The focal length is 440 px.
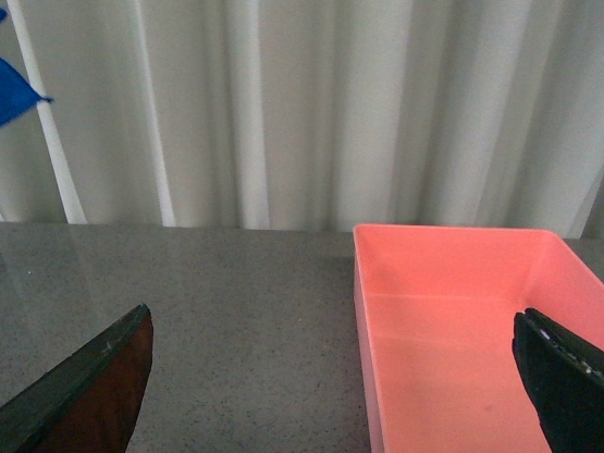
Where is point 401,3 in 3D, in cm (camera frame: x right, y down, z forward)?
(12.2, -27.5, 53.2)

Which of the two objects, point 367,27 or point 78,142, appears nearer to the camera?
point 367,27

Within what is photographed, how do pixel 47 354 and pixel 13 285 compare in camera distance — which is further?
pixel 13 285

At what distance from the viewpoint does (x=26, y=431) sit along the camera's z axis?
61mm

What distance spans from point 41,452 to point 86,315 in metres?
0.536

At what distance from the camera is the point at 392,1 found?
533mm

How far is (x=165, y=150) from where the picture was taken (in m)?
0.652

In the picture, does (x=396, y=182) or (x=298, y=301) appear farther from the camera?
(x=396, y=182)

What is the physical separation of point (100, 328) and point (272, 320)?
0.209m

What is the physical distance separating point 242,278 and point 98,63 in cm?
37.9

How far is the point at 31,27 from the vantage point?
552 millimetres

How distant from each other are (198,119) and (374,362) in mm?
462

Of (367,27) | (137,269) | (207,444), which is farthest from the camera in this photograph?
(137,269)

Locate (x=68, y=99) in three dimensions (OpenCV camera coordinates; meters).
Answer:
(-0.343, -0.186, 0.620)

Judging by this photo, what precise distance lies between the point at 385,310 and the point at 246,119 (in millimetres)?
334

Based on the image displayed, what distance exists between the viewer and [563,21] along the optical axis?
57.4 centimetres

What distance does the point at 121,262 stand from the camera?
0.635 meters

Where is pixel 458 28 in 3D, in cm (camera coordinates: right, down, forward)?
(21.4, -27.1, 59.2)

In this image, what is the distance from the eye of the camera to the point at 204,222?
75.2cm

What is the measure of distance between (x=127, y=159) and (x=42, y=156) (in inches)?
5.46

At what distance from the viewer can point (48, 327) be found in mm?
518

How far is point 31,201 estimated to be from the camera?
0.745 m

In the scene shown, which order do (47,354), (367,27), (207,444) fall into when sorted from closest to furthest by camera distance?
(207,444), (47,354), (367,27)
